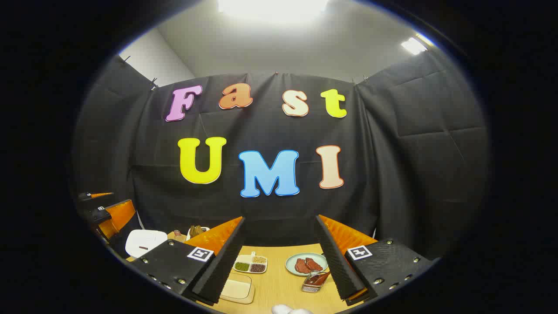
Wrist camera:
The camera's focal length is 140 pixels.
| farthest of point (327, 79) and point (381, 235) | Point (327, 79) |
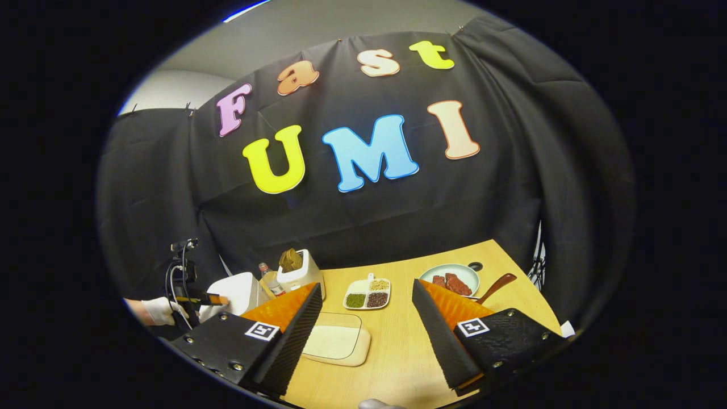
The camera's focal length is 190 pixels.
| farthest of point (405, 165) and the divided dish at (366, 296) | Point (405, 165) |
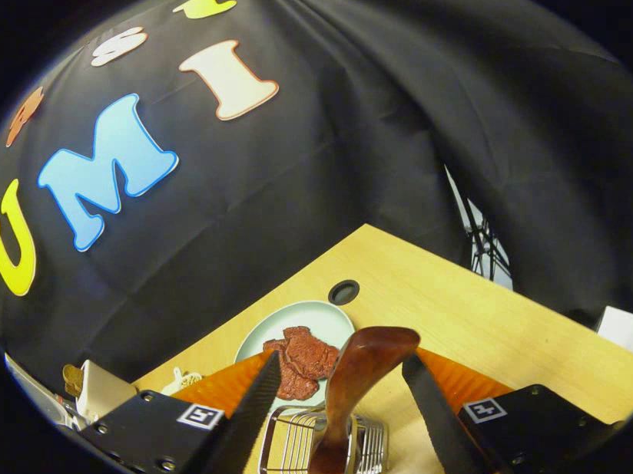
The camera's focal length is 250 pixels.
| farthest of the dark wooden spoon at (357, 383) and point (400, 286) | Point (400, 286) |
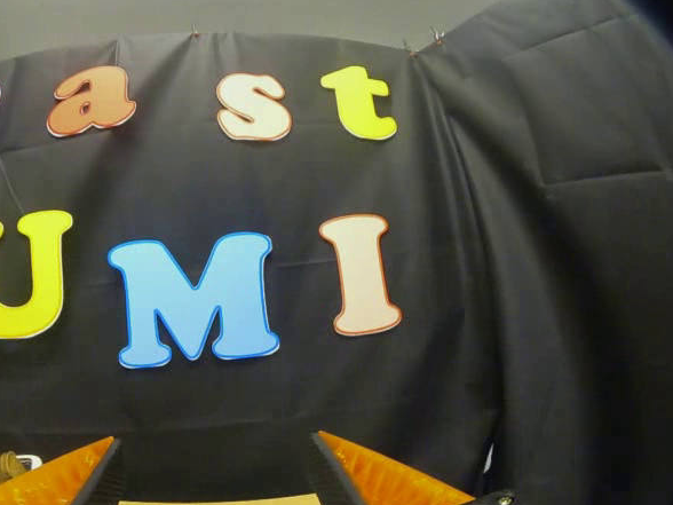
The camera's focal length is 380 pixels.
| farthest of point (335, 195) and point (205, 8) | Point (205, 8) |
